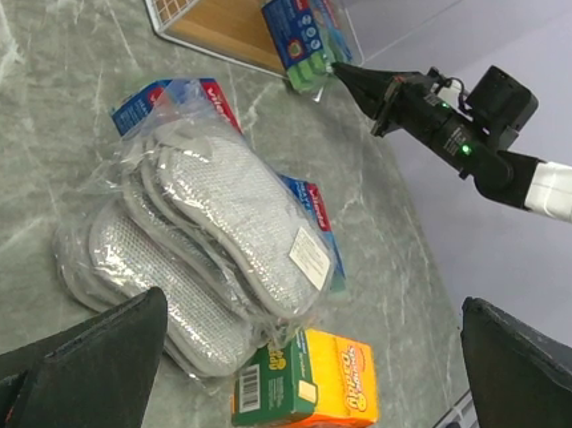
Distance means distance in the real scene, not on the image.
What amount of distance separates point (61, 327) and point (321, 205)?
26.6cm

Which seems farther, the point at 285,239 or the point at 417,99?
the point at 417,99

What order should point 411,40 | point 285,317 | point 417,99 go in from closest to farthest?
1. point 285,317
2. point 417,99
3. point 411,40

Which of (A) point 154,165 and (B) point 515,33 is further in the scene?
(B) point 515,33

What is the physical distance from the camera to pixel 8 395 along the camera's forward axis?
8.1 cm

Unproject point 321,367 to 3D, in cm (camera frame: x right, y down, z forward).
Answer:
(2.9, 12.6, 42.1)

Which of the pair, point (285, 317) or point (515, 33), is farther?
point (515, 33)

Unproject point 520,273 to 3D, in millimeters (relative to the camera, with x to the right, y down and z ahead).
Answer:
(379, 95, 805)

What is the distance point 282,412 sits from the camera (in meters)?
0.389

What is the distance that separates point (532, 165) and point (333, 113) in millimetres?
314

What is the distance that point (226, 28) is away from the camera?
61.7 centimetres

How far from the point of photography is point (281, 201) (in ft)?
1.242

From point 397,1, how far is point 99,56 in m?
0.630

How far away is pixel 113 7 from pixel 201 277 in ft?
0.954

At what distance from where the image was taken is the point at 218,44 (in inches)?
23.36

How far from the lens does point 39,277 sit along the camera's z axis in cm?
34.9

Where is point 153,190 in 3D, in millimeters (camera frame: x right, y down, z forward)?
(-80, -14, 326)

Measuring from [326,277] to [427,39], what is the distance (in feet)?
2.135

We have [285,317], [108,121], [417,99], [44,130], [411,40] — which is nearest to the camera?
[285,317]

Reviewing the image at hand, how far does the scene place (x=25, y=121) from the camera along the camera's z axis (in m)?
0.388

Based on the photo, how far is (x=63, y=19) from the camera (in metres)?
0.453

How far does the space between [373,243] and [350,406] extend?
319mm

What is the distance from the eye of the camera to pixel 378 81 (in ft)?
2.045
